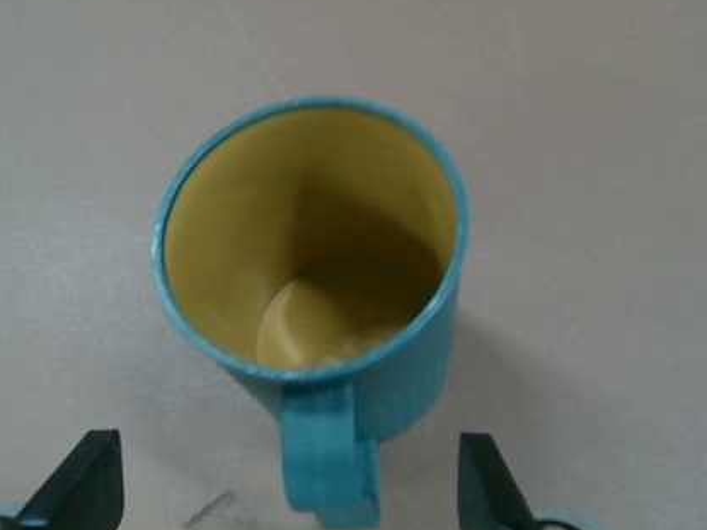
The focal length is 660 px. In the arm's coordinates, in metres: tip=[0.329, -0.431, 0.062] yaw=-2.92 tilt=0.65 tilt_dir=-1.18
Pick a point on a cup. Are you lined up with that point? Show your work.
Cup: pixel (312, 259)
Spot straight below the gripper: (289, 478)
Error right in the image ≈ -0.004 m
Error up in the image ≈ 0.095 m
Image right, in the arm's axes = (cos(yaw), sin(yaw)) = (cos(-2.92), sin(-2.92)) = (-0.976, -0.220)
Image up, in the arm's axes = (-sin(yaw), cos(yaw)) = (0.220, -0.976)
Move = error right × image right + error up × image up = -0.004 × (-0.976, -0.220) + 0.095 × (0.220, -0.976) = (0.025, -0.092) m
Goal = tip + move = (0.329, -0.431) + (0.025, -0.092) = (0.354, -0.523) m
Length of the move = √(0.025² + (-0.092)²) = 0.095 m
Lined up (within 0.02 m)? 0.095 ≥ 0.02, so no
